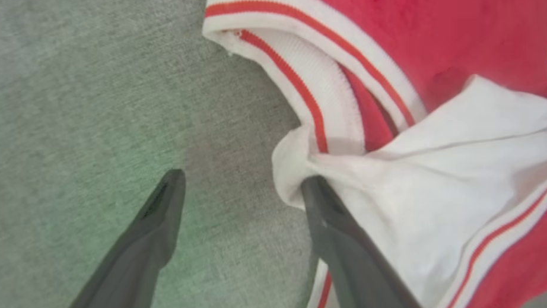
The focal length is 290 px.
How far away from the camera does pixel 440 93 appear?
13.3 cm

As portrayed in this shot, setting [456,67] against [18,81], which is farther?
[456,67]

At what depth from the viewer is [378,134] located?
0.126 m

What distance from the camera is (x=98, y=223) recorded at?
0.118 m

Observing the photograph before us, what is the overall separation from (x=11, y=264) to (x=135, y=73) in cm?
9.7

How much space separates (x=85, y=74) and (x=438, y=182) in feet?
0.493

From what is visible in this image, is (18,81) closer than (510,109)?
Yes

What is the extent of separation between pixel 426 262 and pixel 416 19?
0.105 metres

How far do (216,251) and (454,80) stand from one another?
0.129 meters

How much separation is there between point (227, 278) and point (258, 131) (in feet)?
0.225

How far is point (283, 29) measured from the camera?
0.336 feet

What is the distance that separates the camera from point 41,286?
4.72 inches

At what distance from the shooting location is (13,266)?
116 mm

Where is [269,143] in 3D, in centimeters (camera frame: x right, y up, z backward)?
(-0.2, 0.4, -12.4)

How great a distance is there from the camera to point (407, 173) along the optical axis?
4.97 inches

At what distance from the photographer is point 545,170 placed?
145 mm

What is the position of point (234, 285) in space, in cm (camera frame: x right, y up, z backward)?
(-1.8, -6.0, -13.8)

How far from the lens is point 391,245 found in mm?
129

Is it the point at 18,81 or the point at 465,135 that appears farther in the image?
the point at 465,135

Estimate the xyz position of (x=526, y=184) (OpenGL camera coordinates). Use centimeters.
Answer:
(11.8, -1.4, -14.5)

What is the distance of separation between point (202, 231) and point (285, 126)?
0.188ft
